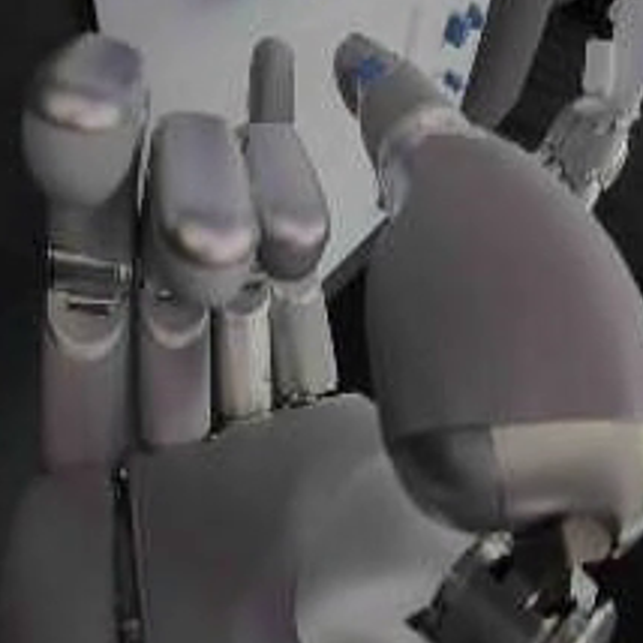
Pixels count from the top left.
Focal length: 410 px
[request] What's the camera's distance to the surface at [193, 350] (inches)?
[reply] around 3.6 in
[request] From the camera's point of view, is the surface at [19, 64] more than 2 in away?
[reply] yes
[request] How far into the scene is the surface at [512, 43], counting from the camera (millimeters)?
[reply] around 489 mm
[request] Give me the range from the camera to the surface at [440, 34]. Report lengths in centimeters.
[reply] around 29.0 cm
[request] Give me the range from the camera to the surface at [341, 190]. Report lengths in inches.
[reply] around 12.3 in
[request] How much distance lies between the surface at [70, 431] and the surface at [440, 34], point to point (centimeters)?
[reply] around 33.5 cm
